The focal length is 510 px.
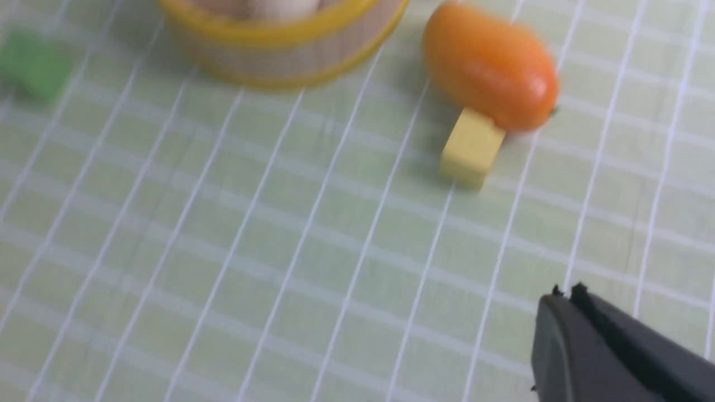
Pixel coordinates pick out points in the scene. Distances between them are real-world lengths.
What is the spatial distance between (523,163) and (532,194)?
2.6 cm

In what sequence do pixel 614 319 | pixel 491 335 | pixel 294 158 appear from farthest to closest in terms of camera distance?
pixel 294 158
pixel 491 335
pixel 614 319

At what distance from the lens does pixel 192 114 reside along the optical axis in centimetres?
44.3

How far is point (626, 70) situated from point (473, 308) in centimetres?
23.4

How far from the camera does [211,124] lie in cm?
43.8

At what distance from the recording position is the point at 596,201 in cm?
38.3

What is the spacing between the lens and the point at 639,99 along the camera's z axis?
40.6 cm

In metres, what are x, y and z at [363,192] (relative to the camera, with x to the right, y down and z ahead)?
(-0.003, -0.014, 0.404)

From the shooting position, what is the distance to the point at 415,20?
0.447 meters

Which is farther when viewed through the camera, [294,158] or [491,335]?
[294,158]

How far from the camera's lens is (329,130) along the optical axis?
1.392ft

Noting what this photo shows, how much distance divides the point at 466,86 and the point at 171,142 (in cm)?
25.2

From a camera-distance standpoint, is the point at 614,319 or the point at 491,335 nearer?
the point at 614,319

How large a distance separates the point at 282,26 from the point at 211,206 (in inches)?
5.99

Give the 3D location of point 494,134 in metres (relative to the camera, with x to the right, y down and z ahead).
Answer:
(0.091, -0.055, 0.368)

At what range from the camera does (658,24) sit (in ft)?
1.390

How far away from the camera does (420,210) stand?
395 mm

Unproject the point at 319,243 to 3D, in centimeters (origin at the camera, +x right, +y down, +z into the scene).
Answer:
(-3.8, 2.6, 39.4)

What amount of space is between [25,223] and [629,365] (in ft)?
1.568

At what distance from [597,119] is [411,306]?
210mm

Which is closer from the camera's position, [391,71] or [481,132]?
[481,132]

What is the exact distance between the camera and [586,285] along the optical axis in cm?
36.2

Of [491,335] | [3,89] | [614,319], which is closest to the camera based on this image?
[614,319]
